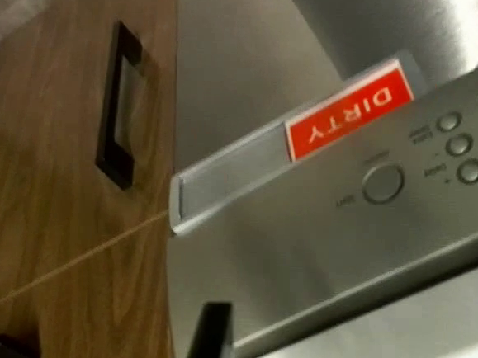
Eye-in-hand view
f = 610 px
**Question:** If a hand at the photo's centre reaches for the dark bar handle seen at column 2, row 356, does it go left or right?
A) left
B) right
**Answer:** A)

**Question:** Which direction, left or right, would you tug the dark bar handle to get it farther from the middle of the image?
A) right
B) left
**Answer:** B)

